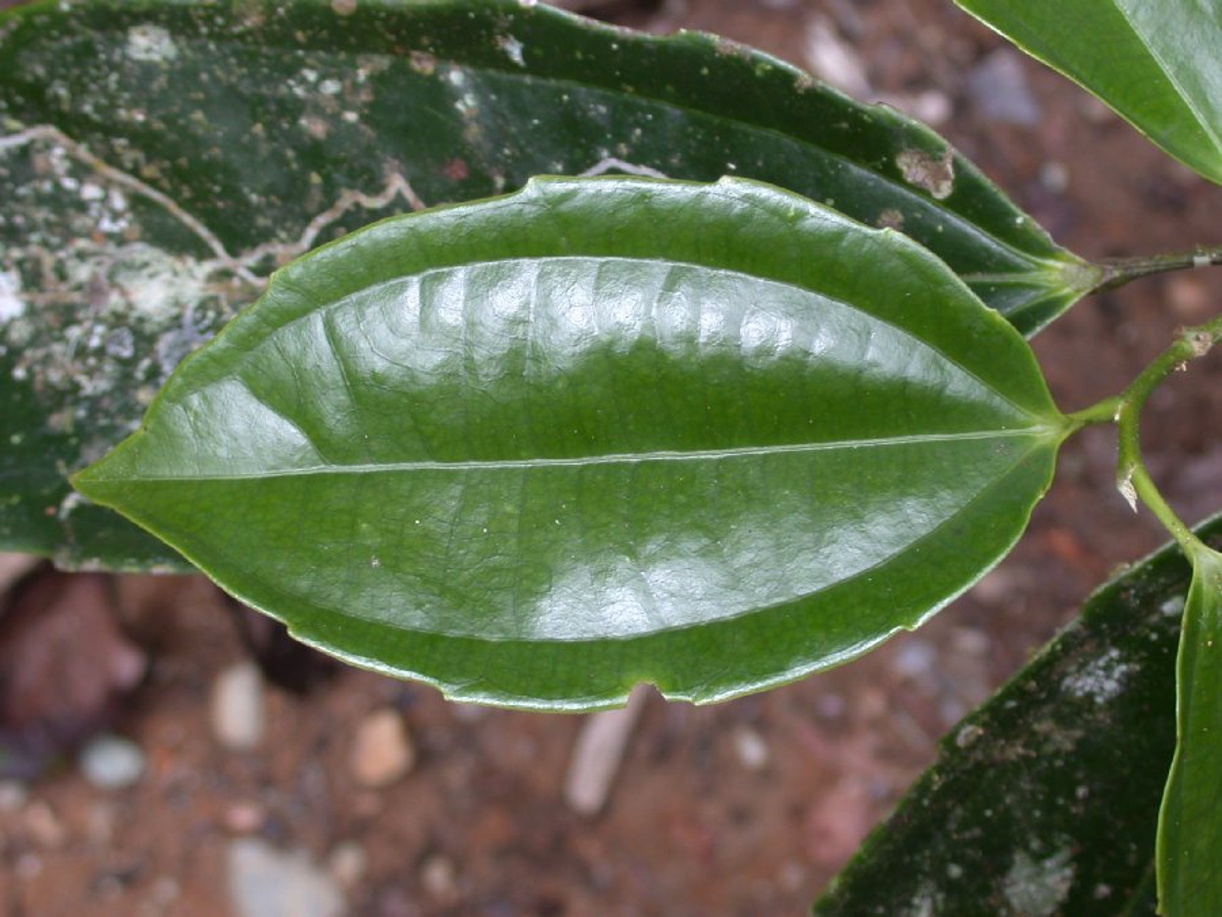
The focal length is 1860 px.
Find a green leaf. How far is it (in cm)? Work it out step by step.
Location: (599, 443)
Endpoints: (76, 484), (1061, 423)
Apparent size = sqrt((1061 - 76)^2 + (484 - 423)^2) = 987 px
Physical size: about 10.0 cm
Depth = focal length * physical size / apparent size = 1860 * 10.0 / 987 = 18.8 cm
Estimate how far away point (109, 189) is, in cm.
22.8
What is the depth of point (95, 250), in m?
0.230
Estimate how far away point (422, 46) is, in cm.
21.7
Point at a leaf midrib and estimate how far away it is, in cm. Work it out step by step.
Location: (604, 461)
Endpoints: (82, 481), (1052, 434)
Apparent size = sqrt((1052 - 82)^2 + (481 - 434)^2) = 971 px
Physical size: about 10.0 cm
Depth = focal length * physical size / apparent size = 1860 * 10.0 / 971 = 19.2 cm
